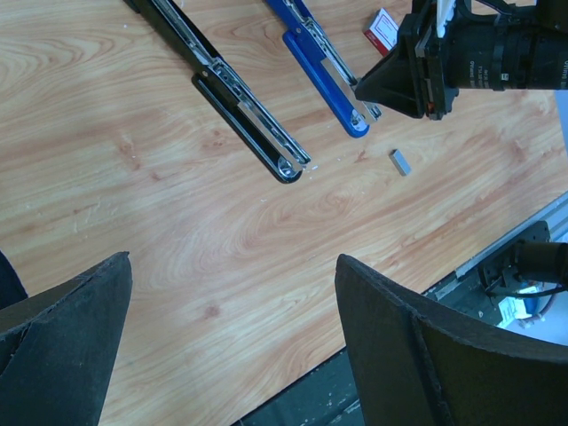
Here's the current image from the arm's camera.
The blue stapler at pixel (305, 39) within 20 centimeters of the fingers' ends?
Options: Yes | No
No

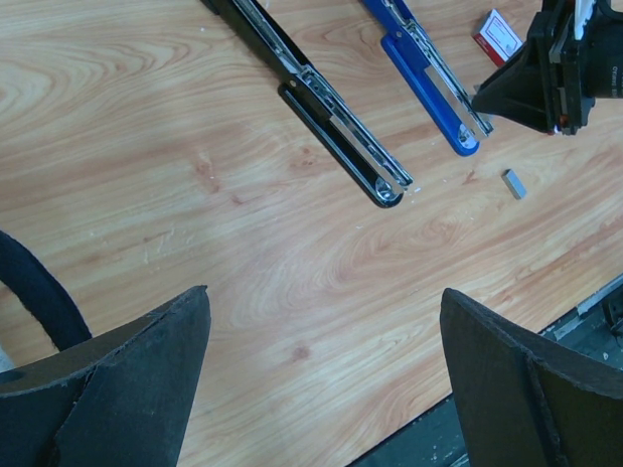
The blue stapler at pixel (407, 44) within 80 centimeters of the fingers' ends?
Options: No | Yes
Yes

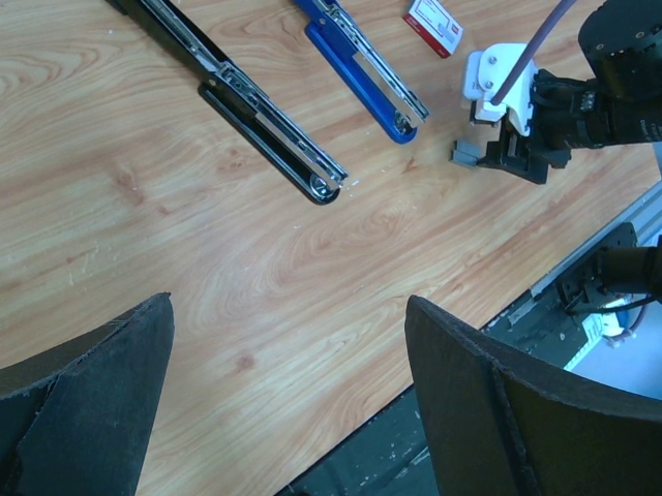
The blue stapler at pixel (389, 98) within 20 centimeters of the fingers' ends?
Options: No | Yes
No

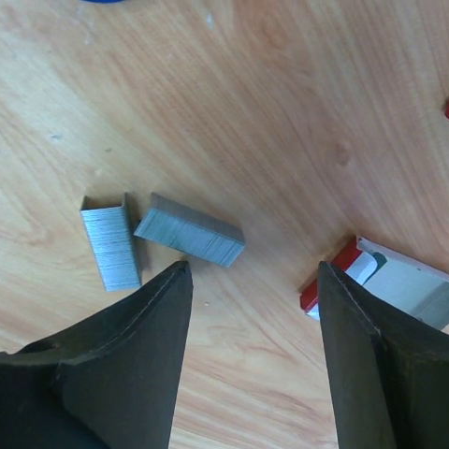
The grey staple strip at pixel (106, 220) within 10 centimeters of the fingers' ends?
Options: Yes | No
Yes

